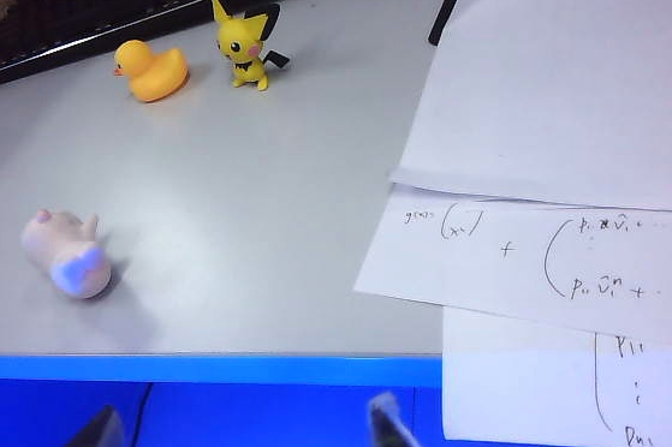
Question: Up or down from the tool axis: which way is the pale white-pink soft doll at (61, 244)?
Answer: Down

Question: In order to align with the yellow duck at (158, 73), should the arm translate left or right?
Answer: Left

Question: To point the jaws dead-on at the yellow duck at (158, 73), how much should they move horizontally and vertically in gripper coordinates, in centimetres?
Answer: Left: 10.2 centimetres and down: 5.4 centimetres

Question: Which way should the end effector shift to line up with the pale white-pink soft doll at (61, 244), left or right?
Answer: Left

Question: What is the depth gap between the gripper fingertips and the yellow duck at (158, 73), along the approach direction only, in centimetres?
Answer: Roughly 34.3 centimetres

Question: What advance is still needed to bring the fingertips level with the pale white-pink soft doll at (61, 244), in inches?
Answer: Roughly 6.3 inches

